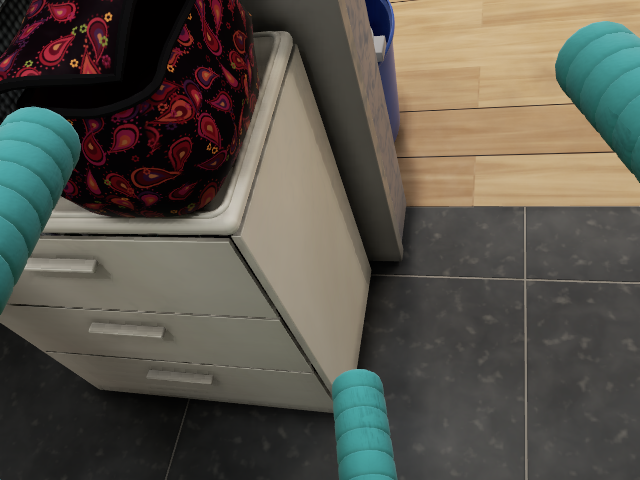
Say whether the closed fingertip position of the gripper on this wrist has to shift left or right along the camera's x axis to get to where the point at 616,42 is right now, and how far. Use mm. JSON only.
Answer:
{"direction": "right", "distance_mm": 44}

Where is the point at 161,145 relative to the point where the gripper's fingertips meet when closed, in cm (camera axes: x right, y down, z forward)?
(-13.7, -7.5, 38.5)

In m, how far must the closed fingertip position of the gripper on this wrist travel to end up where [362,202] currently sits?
0.920

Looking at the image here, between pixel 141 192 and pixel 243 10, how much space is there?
0.232 m

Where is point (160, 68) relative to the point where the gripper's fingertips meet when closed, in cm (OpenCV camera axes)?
(-13.4, -13.7, 37.3)

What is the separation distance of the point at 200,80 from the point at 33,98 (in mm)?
152

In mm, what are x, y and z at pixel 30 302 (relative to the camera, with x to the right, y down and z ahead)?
(-405, 87, 851)

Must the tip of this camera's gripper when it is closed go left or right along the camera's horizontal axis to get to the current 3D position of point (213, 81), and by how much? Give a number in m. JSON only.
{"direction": "left", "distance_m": 0.100}

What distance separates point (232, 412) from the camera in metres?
1.105

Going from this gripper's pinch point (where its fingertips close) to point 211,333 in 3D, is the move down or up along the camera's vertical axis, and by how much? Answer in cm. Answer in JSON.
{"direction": "down", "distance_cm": 13.3}

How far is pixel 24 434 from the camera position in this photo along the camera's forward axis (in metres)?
1.184

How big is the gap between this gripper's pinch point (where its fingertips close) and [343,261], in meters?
0.864

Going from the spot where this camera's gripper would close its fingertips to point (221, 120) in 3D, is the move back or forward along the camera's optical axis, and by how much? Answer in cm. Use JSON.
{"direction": "forward", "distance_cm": 43.1}

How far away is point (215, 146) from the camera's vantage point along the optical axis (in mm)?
560

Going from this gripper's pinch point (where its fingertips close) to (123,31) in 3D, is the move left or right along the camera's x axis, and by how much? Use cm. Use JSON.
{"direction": "left", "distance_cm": 16.0}

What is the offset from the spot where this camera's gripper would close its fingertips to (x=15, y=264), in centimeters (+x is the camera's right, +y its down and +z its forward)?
(-4.6, 0.8, -4.4)

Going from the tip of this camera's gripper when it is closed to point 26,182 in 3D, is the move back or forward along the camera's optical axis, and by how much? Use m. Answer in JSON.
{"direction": "back", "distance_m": 0.036}

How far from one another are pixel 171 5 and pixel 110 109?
245 mm

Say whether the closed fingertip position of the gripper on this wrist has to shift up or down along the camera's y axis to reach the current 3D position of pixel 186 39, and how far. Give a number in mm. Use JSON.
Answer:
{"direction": "up", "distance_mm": 172}

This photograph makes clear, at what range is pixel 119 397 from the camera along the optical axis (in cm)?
117.9
